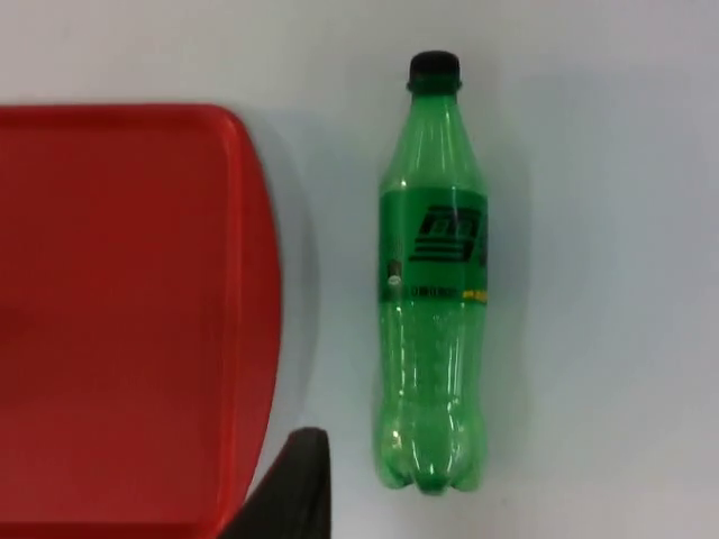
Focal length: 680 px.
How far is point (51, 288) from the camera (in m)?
0.419
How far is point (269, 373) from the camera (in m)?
0.399
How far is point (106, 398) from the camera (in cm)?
41.0
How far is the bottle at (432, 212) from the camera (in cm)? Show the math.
Actual size ≈ 24.1 cm
Opposite edges: (428, 493), (435, 52)
Apparent size = √((435 − 428)² + (493 − 52)²) = 441 px
Depth = focal length × actual size ÷ apparent size = 680 × 24.1 ÷ 441 = 37.2 cm
